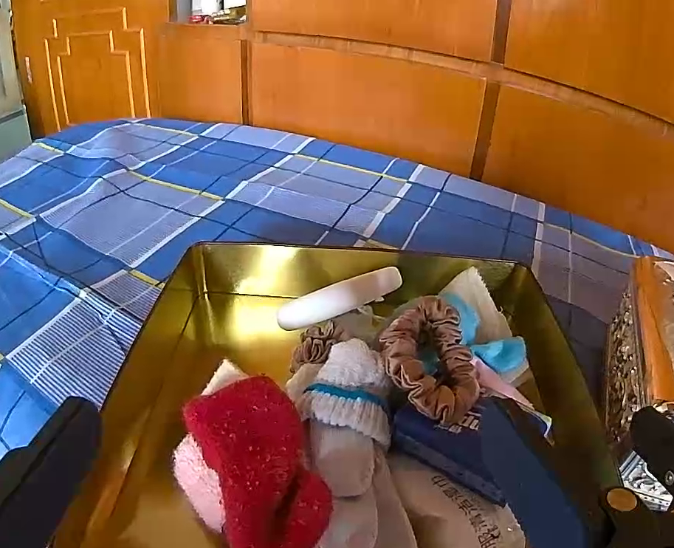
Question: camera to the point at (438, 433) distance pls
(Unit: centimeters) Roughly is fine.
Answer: 21cm

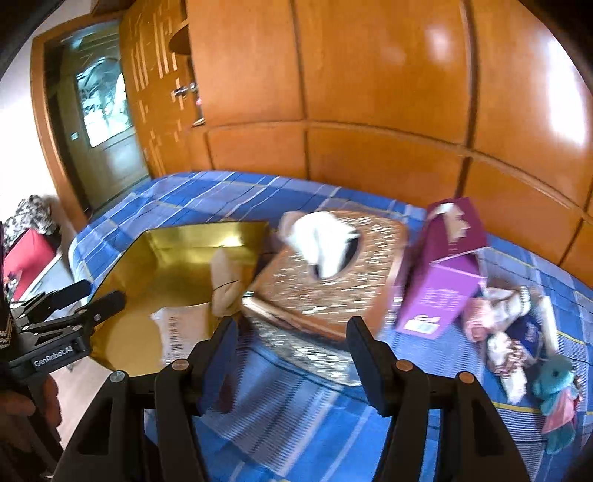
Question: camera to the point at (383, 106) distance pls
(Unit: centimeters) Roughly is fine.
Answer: 36cm

